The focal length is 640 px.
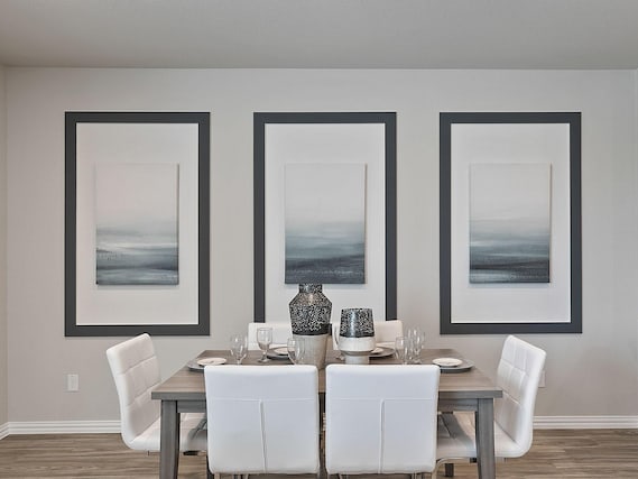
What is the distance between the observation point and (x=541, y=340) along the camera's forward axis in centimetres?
448

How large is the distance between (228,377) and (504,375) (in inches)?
59.2

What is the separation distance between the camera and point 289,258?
14.6 feet

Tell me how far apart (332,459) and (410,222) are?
227 cm

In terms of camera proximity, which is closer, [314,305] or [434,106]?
[314,305]

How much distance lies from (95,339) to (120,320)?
0.71 ft

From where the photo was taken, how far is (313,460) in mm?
2513

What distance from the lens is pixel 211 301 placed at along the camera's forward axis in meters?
4.48

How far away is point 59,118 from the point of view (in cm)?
448

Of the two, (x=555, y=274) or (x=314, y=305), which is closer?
(x=314, y=305)

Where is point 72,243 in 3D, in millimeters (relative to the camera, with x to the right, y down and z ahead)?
(-1706, 31, 4453)

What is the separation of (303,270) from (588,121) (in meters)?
2.27

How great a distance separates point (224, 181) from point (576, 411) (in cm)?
296

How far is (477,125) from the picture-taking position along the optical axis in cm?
447

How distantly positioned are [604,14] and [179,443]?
120 inches

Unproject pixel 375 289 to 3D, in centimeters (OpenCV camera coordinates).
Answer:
(39, 35, 446)

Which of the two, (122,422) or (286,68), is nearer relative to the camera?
(122,422)

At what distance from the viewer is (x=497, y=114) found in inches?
176

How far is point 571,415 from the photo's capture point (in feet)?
14.6

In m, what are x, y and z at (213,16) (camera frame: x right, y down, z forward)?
(-0.57, -1.20, 3.45)

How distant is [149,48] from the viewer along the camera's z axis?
403 cm
